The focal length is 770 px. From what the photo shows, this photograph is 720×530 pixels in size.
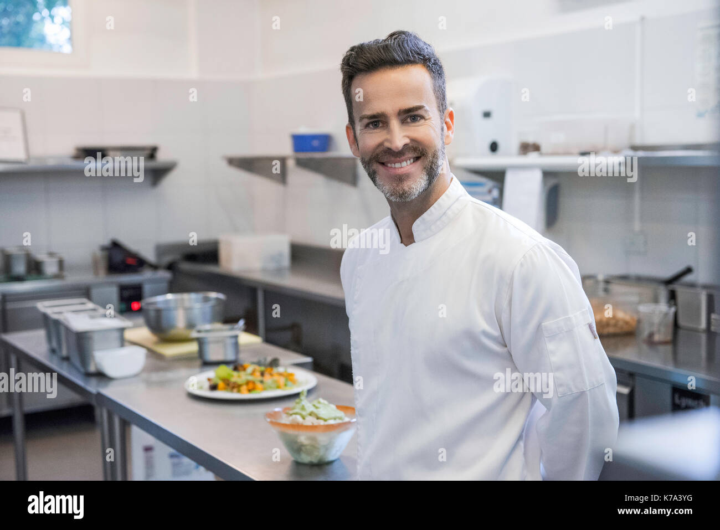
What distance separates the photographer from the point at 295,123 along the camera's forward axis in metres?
4.78

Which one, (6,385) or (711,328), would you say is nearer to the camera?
(711,328)

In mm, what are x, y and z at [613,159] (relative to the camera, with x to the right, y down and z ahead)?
(863, -358, 2625)

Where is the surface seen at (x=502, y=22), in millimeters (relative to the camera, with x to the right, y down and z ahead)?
(637, -1081, 3441)

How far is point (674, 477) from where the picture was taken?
75.2 inches

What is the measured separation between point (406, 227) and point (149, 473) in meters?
1.54

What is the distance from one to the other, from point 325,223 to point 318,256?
0.20 metres

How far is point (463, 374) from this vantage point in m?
1.20

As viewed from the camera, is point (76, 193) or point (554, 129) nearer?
point (554, 129)

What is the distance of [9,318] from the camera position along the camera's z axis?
4039 millimetres

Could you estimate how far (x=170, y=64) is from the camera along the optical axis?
4.94m

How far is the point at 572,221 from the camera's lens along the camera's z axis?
313 cm

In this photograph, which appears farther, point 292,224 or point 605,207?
point 292,224

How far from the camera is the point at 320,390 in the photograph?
7.04ft

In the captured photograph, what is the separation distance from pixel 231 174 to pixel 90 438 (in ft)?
6.36

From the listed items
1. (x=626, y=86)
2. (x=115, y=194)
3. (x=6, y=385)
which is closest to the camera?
(x=626, y=86)

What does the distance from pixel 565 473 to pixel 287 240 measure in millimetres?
3484

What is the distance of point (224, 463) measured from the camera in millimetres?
1626

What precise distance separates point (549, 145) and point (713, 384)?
3.87ft

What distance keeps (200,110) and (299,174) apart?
82cm

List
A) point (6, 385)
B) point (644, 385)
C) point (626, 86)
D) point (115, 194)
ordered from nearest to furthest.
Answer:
point (644, 385)
point (626, 86)
point (6, 385)
point (115, 194)

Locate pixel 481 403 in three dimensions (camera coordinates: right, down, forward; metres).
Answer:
(0.19, 0.21, 1.19)

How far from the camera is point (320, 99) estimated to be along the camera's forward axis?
14.9ft
